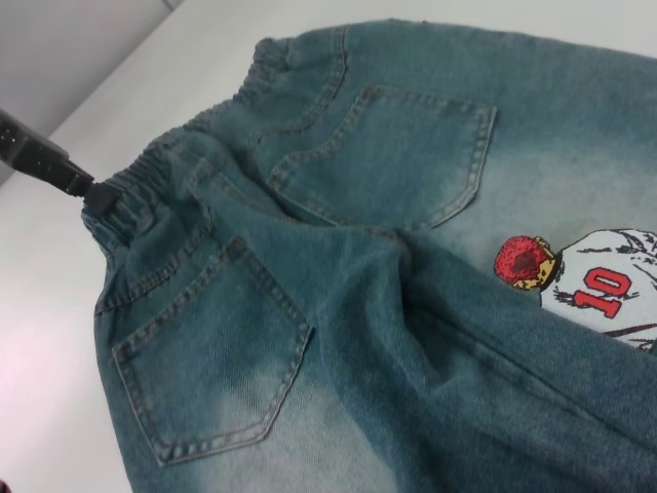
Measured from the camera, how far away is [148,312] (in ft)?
1.379

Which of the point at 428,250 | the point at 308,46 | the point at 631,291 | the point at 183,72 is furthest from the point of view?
the point at 183,72

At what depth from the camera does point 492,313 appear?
27.5cm

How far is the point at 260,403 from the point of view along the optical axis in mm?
331

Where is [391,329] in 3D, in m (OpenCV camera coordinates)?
(0.025, 0.036, 0.280)

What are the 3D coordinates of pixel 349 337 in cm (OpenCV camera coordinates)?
(0.7, 4.2, 29.4)

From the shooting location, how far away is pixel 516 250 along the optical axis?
300 mm

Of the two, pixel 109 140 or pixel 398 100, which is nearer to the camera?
pixel 398 100

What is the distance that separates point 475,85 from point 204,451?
0.258 meters

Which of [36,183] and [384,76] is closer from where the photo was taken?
[384,76]

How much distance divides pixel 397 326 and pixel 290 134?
0.684 ft

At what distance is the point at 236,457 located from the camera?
1.046ft

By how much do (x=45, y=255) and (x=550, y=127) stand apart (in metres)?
0.461

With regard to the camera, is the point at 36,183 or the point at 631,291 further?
the point at 36,183

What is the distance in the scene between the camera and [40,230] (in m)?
0.615

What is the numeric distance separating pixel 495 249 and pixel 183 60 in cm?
46.9

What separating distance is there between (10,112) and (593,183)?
2.193ft

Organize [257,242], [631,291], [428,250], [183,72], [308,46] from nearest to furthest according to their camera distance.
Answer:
[631,291] < [428,250] < [257,242] < [308,46] < [183,72]

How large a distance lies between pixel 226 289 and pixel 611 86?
0.248m

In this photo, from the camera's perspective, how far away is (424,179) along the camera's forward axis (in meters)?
0.356

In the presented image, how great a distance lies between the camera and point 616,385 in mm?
234

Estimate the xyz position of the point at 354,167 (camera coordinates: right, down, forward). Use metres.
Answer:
(0.012, -0.051, 0.393)

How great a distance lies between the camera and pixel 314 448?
0.979 ft
